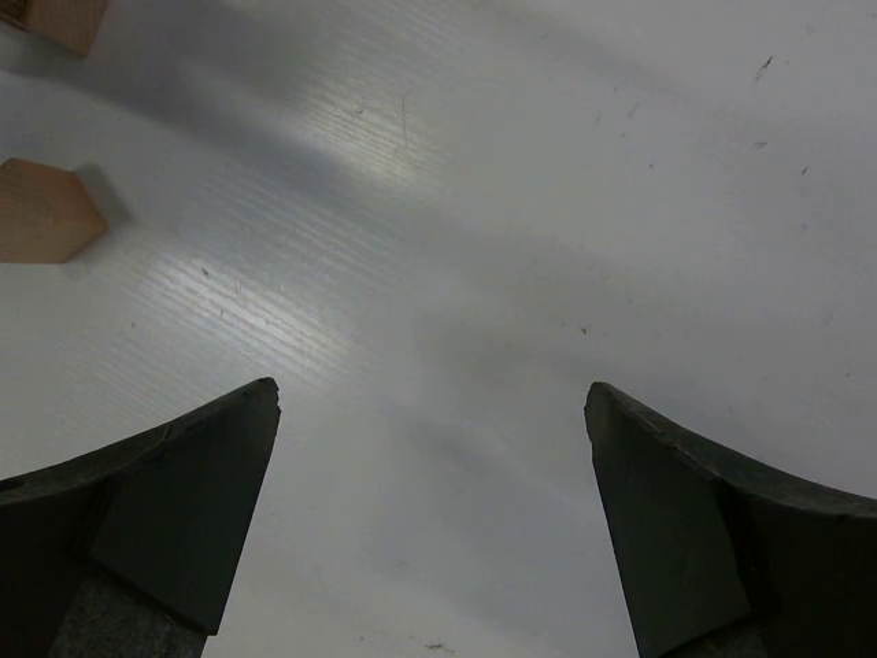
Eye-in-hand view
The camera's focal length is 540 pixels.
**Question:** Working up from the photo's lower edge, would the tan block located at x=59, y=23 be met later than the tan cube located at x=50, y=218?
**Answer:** Yes

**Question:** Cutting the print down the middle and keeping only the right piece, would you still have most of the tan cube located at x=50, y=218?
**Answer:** No

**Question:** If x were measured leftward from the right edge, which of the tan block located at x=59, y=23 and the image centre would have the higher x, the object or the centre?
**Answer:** The object

